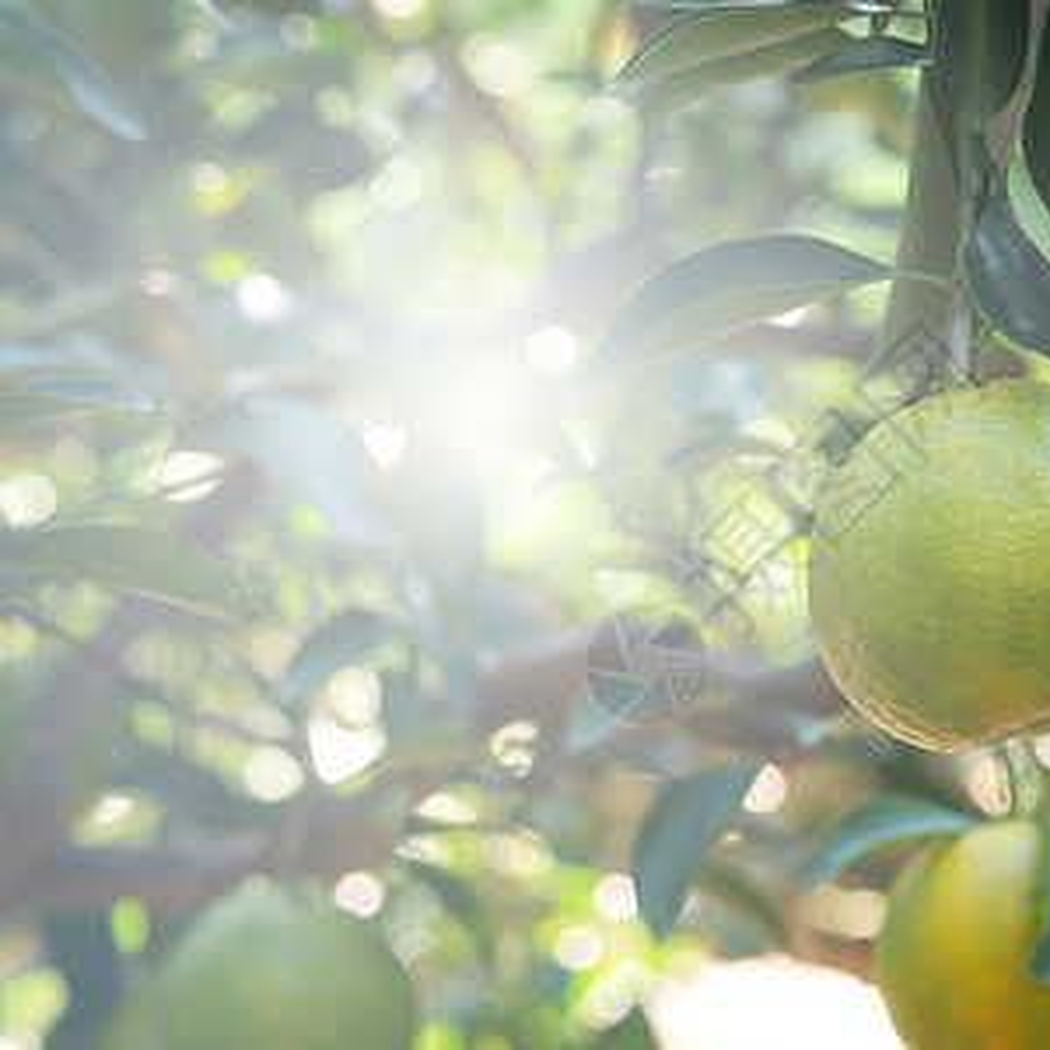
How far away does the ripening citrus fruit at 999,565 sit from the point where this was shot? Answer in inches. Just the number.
16.1
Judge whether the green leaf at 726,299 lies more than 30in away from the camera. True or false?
false
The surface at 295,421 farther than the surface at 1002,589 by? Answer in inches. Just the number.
9.1
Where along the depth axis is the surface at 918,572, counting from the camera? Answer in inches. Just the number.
16.2
